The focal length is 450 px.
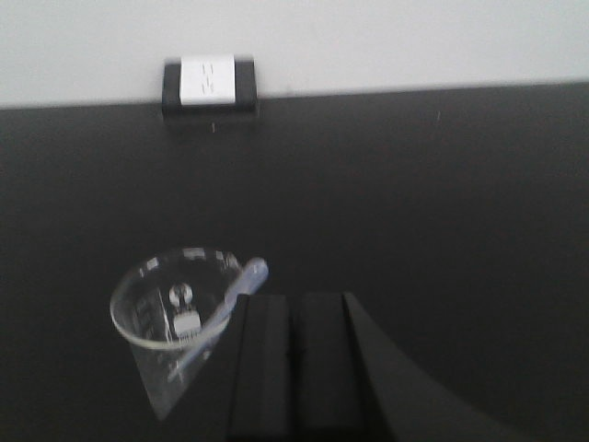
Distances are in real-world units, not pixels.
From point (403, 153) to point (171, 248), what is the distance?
13.20 inches

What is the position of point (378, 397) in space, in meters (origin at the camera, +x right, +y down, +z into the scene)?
(0.013, 0.030, 0.073)

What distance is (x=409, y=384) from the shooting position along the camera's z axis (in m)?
0.077

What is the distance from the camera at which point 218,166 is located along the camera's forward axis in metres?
0.602

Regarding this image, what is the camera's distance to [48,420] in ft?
1.019

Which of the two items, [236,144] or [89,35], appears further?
[89,35]

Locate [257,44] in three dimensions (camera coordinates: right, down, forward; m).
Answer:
(-0.063, -0.274, 0.771)

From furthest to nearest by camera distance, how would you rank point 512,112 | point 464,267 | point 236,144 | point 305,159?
point 512,112 > point 236,144 > point 305,159 > point 464,267

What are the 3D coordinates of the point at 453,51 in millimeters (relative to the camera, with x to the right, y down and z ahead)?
(279, -273, 803)

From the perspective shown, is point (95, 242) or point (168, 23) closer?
point (95, 242)

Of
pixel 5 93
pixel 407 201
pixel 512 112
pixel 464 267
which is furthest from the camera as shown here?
pixel 5 93

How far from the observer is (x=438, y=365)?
34.0cm

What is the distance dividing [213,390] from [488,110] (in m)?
0.755

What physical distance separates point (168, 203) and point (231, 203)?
7.3 cm

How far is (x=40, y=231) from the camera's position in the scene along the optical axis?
0.490 metres

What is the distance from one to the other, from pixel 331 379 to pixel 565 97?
0.848 meters

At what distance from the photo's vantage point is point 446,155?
2.000 ft

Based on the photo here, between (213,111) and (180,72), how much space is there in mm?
90

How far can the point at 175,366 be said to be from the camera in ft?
0.850

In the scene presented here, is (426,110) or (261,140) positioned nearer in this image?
(261,140)

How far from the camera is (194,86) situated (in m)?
0.742

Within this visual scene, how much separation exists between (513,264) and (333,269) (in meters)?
0.168

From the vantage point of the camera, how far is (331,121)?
71.5 cm
